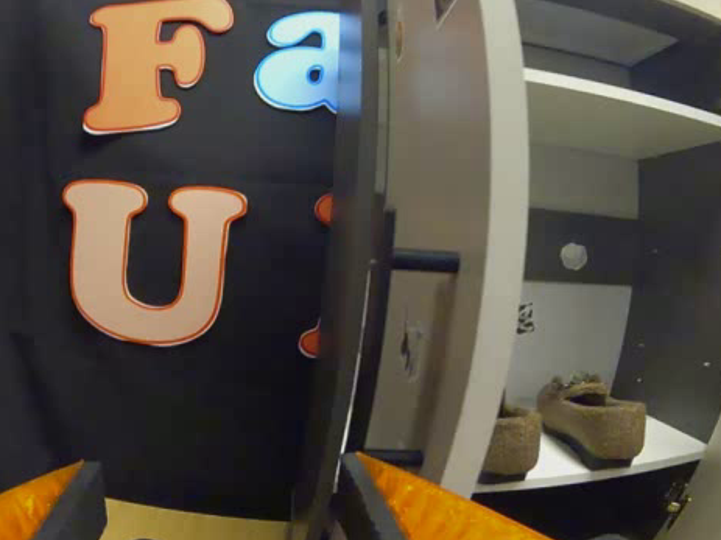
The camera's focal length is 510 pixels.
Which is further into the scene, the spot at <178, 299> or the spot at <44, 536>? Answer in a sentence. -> Of the spot at <178, 299> and the spot at <44, 536>, the one sitting further away is the spot at <178, 299>.
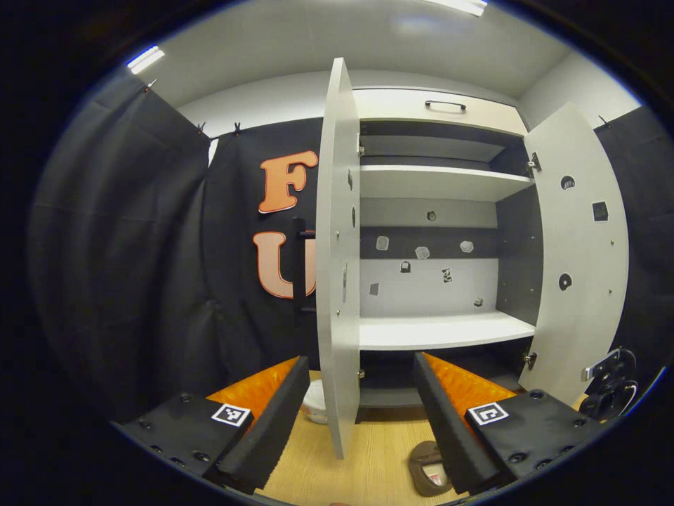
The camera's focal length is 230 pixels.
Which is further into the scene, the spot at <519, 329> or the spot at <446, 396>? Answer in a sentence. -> Of the spot at <519, 329> and the spot at <446, 396>, the one sitting further away is the spot at <519, 329>.
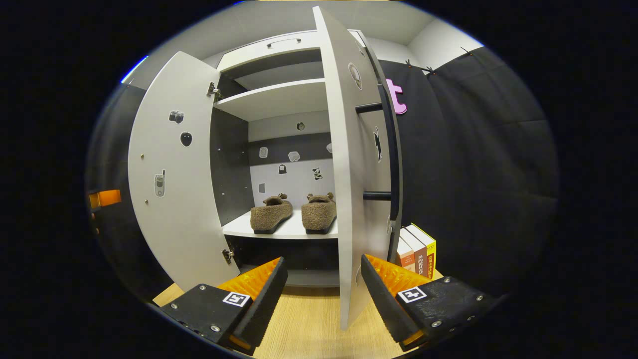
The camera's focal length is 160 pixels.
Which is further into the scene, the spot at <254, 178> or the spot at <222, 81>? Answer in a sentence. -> Of the spot at <254, 178> and the spot at <222, 81>, the one sitting further away is the spot at <254, 178>.
